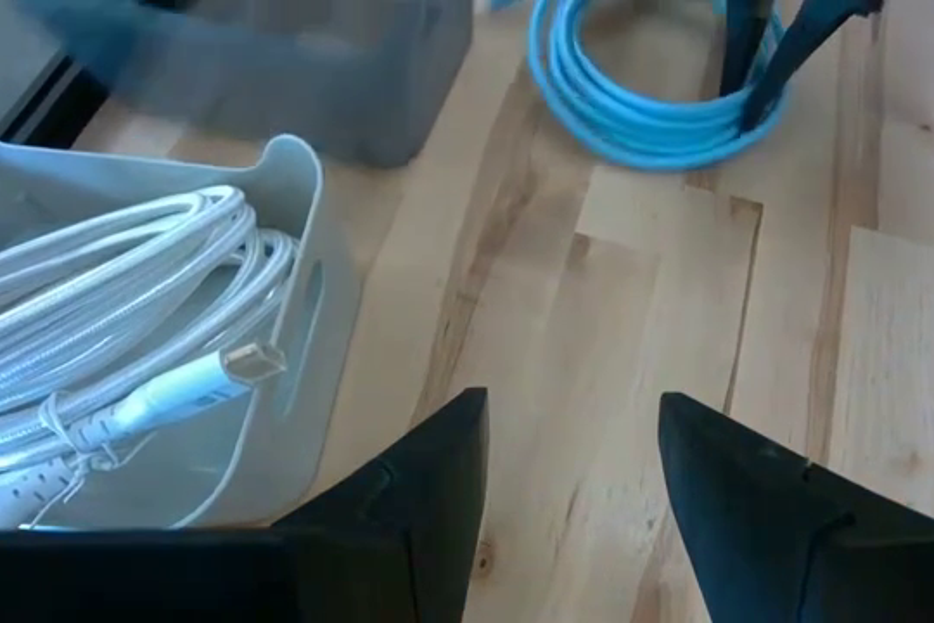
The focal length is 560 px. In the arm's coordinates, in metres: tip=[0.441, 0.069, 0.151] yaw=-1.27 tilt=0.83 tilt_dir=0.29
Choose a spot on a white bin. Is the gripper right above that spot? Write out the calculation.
White bin: at (40, 189)
Spot straight below the gripper: (548, 516)
Gap right in the picture: about -0.234 m
Gap up in the picture: about 0.137 m
Picture right, in the arm's axes = (cos(yaw), sin(yaw)) = (cos(-1.27), sin(-1.27)) = (0.296, -0.955)
Picture up, in the arm's axes = (-sin(yaw), cos(yaw)) = (0.955, 0.296)
Move = gap right * picture right + gap up * picture up = -0.234 * (0.296, -0.955) + 0.137 * (0.955, 0.296) = (0.062, 0.264) m
Goal = tip + move = (0.441, 0.069) + (0.062, 0.264) = (0.503, 0.333) m
Length of the move = sqrt(0.062^2 + 0.264^2) = 0.271 m
Lined up (within 0.02 m)? 0.271 >= 0.02, so no
